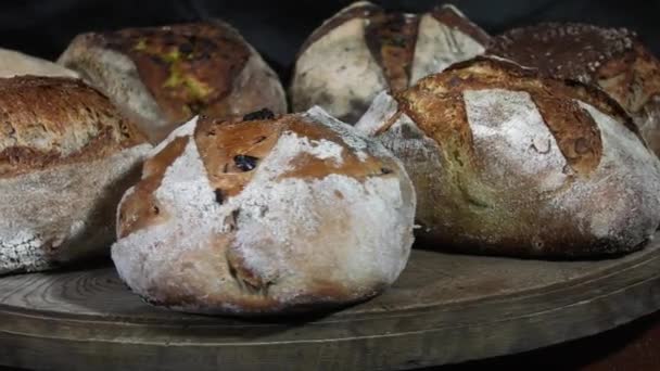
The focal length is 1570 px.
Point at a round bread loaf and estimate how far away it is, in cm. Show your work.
Pixel: (264, 217)
Opposite edges: (118, 230), (414, 204)
Span in the image = sqrt((414 - 118)**2 + (230 - 204)**2) = 297 px
True span ~ 19.0 cm
Distance from the camera = focal length * true span / span in the image = 1570 * 19.0 / 297 = 100.4 cm
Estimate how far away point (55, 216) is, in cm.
111.7
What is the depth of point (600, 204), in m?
1.109
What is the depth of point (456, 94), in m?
1.155
